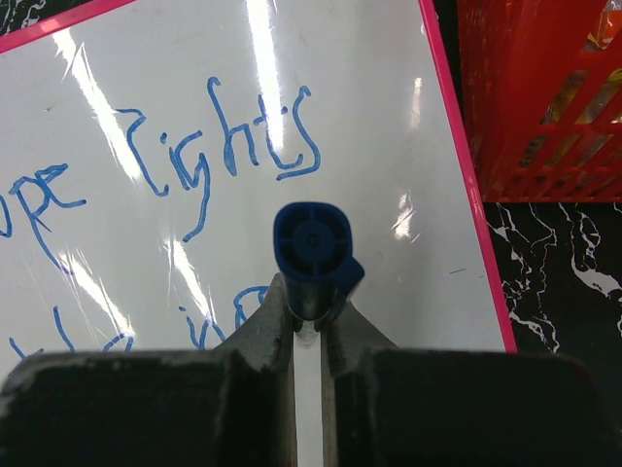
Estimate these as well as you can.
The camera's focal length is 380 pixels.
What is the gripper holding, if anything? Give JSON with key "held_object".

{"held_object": "a marker with a blue end"}

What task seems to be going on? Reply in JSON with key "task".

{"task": "writing on a whiteboard with a marker"}

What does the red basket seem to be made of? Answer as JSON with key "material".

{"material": "plastic"}

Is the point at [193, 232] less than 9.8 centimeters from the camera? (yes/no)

no

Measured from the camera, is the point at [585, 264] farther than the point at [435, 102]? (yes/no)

yes

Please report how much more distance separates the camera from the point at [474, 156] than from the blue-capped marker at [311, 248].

17.7 centimeters

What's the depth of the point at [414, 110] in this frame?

18.3 centimeters

